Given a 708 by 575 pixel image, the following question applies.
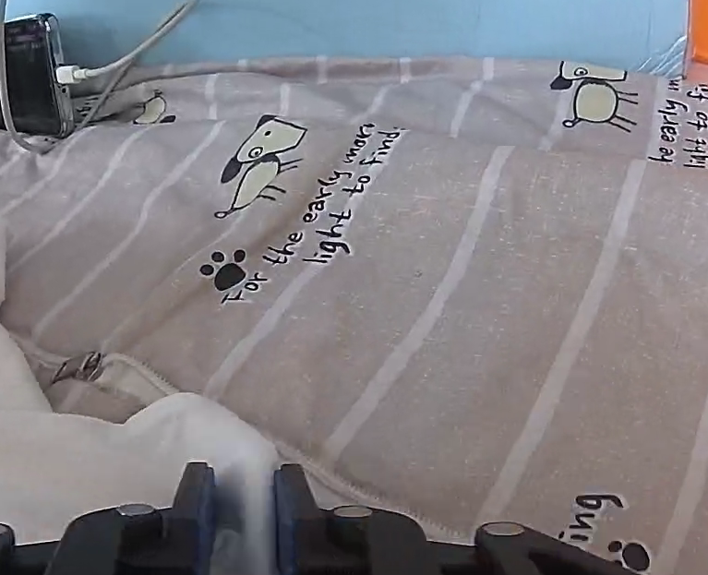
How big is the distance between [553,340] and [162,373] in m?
0.121

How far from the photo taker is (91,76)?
35.2cm

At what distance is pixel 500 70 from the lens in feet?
1.153

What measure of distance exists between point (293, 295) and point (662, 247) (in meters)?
0.127

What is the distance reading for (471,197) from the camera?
0.243m

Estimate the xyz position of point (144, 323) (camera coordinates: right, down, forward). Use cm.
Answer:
(-7.1, 1.2, 22.8)

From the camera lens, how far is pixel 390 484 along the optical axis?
172mm

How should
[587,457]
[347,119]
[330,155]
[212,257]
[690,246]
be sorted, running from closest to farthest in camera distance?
1. [587,457]
2. [690,246]
3. [212,257]
4. [330,155]
5. [347,119]

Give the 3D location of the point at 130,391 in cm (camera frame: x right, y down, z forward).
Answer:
(-6.7, 3.2, 20.0)

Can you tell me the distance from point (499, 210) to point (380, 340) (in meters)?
0.066

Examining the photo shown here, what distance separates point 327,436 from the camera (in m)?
0.187

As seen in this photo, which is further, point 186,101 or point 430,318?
point 186,101

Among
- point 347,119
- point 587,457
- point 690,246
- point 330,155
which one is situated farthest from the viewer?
point 347,119

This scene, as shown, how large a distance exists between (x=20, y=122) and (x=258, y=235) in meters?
0.228

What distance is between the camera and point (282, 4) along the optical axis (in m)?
0.361

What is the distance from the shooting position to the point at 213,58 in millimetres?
389

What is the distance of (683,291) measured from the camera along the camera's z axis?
20.5 cm

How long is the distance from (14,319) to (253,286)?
9.8cm

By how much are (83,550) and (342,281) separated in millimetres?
163

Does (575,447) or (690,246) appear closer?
(575,447)

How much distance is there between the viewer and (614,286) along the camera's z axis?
0.211 meters

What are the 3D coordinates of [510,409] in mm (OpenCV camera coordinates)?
(44, 33, 184)

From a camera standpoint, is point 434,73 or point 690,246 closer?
point 690,246
